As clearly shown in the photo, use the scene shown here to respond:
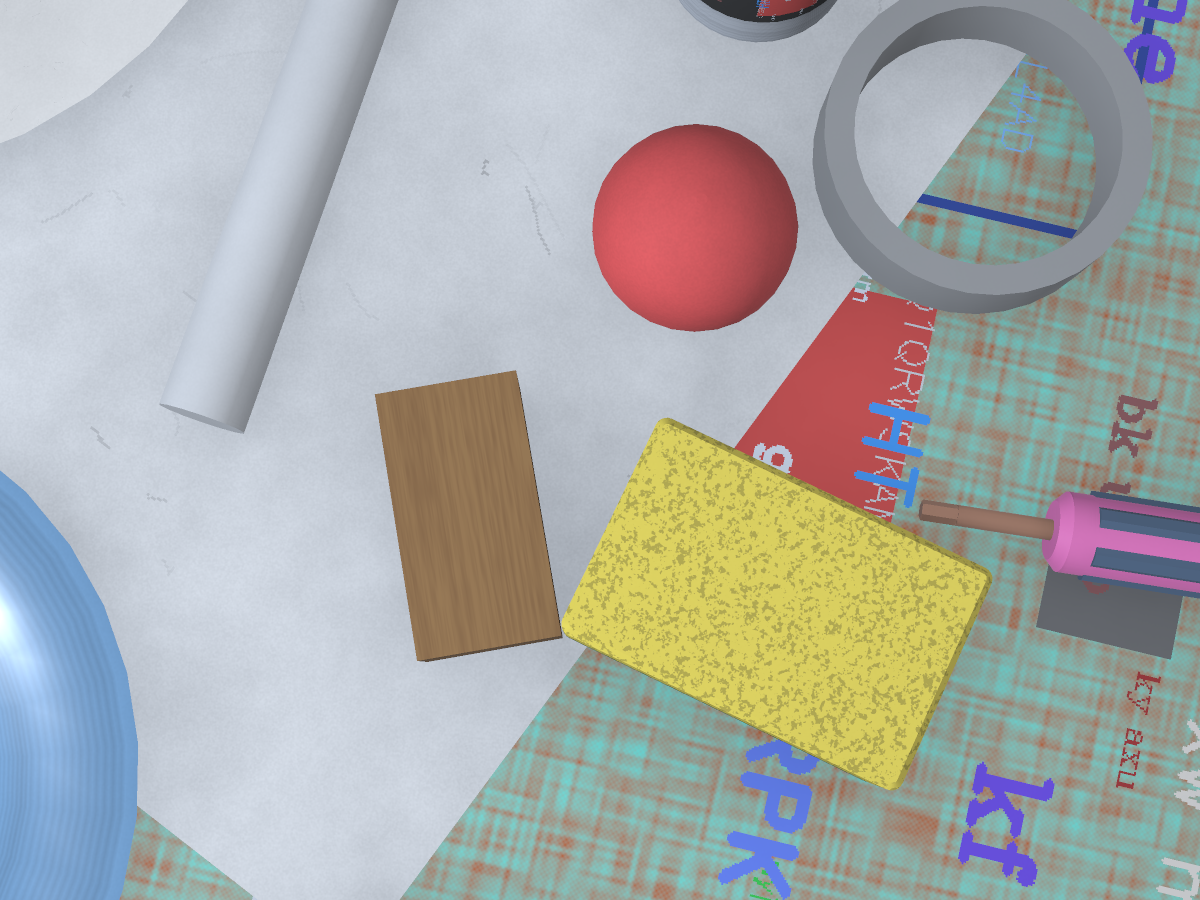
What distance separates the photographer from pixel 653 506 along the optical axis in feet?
1.411

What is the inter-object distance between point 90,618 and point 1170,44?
35.6cm

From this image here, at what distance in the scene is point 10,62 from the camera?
1.546 feet

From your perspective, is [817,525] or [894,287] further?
[894,287]

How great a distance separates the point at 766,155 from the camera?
1.441 ft

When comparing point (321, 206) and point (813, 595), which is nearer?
point (813, 595)

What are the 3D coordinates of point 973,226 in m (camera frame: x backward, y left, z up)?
(-0.480, -0.110, 0.066)

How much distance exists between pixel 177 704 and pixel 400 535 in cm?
8.5

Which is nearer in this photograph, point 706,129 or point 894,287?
point 706,129

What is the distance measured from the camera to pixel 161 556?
46.4 centimetres

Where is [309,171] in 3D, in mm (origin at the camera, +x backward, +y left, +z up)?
(-456, 82, 78)

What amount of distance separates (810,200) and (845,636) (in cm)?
13.4

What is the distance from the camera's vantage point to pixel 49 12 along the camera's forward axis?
18.68 inches

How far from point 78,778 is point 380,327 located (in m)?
0.151

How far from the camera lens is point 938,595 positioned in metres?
0.427

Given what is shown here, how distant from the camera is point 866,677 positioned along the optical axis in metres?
0.424

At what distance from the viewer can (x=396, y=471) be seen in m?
0.438
